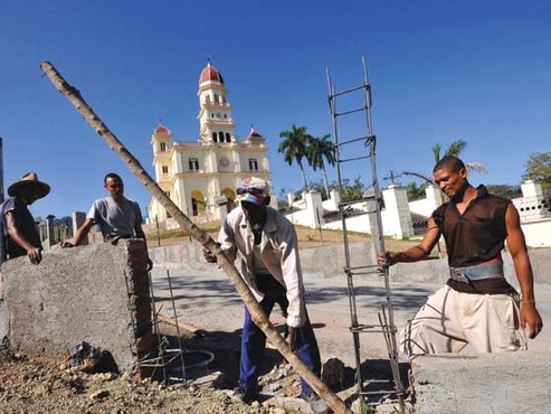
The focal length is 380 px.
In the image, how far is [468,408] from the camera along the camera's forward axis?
202 centimetres

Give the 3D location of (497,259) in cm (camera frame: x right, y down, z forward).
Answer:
(134, 31, 238)

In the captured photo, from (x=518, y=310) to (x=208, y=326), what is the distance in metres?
3.81

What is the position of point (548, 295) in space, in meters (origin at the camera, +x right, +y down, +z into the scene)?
(5.50, 1.80, 7.98)

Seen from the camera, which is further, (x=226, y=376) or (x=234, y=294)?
(x=234, y=294)

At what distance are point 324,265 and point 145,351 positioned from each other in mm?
7998

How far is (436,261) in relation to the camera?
963cm

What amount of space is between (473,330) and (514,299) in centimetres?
31

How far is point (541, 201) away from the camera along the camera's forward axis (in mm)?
16058

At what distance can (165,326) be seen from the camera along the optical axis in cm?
485

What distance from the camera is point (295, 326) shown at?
103 inches

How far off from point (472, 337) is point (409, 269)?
7973mm

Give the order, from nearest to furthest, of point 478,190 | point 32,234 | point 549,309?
point 478,190, point 32,234, point 549,309

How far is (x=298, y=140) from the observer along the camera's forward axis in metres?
46.9

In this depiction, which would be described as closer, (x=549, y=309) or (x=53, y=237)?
(x=549, y=309)

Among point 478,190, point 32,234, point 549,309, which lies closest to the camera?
point 478,190

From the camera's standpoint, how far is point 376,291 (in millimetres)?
8641

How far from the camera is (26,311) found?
144 inches

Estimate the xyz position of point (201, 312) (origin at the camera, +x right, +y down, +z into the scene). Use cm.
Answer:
(-119, 170, 608)

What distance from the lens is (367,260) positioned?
9.98 m

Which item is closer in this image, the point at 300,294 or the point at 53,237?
the point at 300,294

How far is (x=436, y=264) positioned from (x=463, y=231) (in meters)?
7.75

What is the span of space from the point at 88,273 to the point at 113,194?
1015mm
